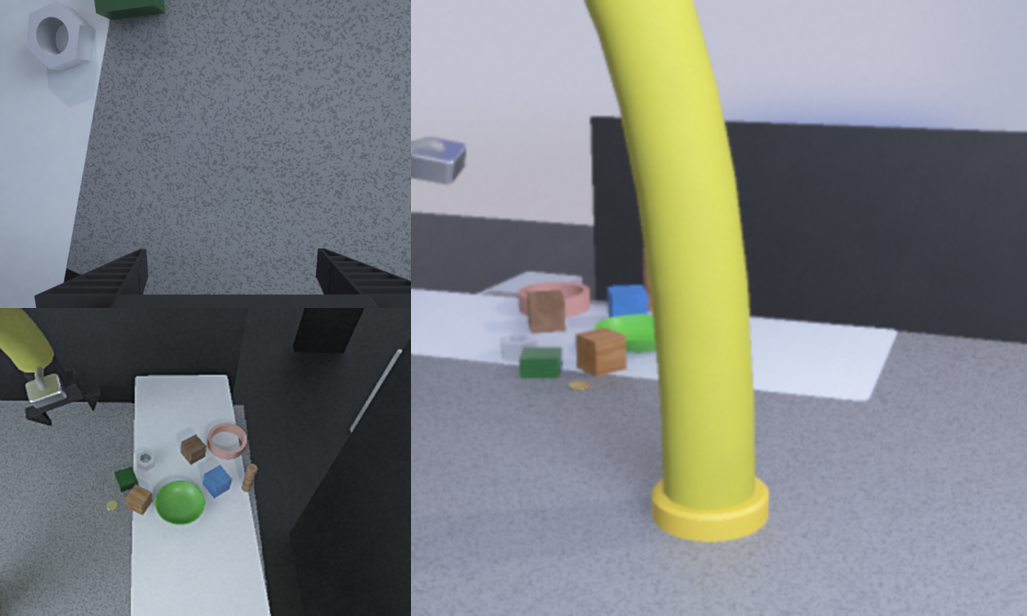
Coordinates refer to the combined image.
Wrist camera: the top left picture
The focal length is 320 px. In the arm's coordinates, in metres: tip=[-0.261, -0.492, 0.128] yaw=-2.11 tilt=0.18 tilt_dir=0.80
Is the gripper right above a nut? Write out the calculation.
Nut: pixel (46, 35)
Going straight down, the gripper lands at: (241, 216)
Gap right in the image ~ -0.140 m
Gap up in the image ~ 0.133 m
Image right, in the arm's axes = (cos(yaw), sin(yaw)) = (cos(-2.11), sin(-2.11)) = (-0.513, -0.858)
Image up, in the arm's axes = (-sin(yaw), cos(yaw)) = (0.858, -0.513)
Move = gap right * image right + gap up * image up = -0.140 * (-0.513, -0.858) + 0.133 * (0.858, -0.513) = (0.186, 0.052) m
New position = tip + move = (-0.261, -0.492) + (0.186, 0.052) = (-0.075, -0.440) m
Distance to move = sqrt(0.186**2 + 0.052**2) = 0.193 m
Lined up (within 0.02 m)? 0.193 >= 0.02, so no
